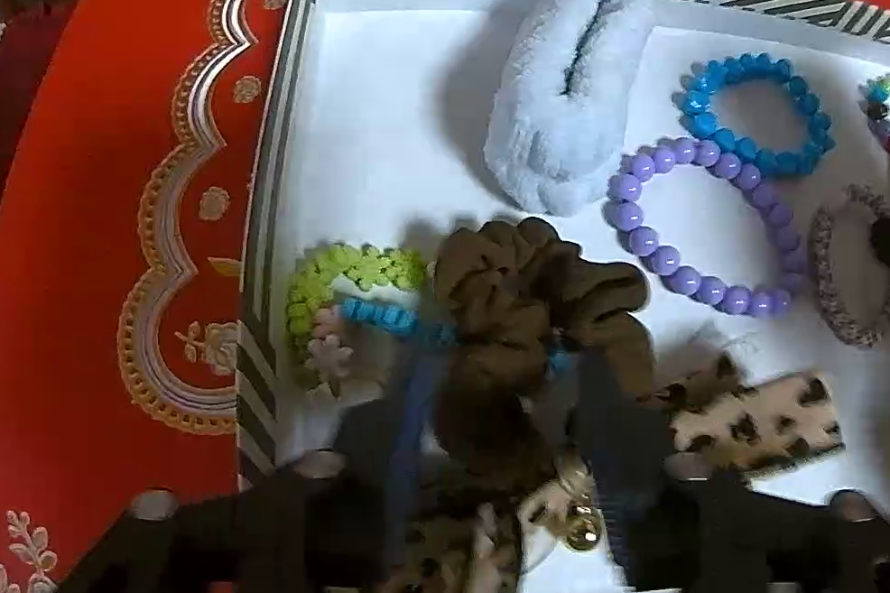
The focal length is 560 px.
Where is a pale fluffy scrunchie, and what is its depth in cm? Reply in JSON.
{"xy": [559, 115], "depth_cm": 13.5}
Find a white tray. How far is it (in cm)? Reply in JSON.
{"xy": [398, 33], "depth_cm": 19.2}
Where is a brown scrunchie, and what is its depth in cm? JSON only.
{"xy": [518, 286], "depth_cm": 13.7}
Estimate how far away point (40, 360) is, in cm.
13.8
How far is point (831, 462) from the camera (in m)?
0.156
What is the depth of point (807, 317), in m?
0.173
